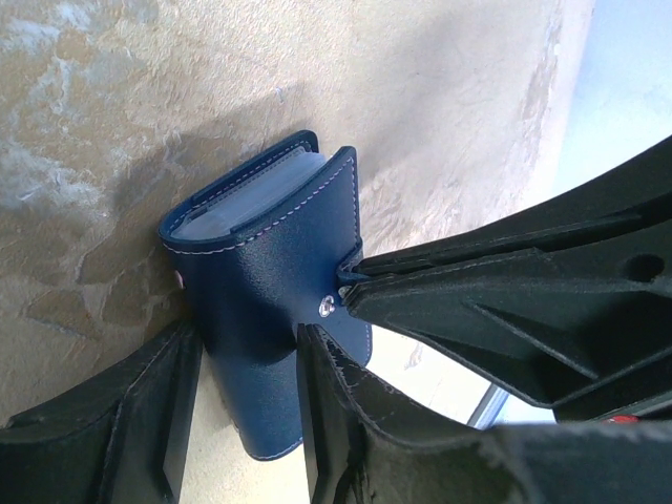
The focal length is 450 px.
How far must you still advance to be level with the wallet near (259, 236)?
0.008 m
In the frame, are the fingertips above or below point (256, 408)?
above
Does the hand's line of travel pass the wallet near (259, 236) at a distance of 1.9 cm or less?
nope
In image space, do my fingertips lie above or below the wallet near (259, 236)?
below
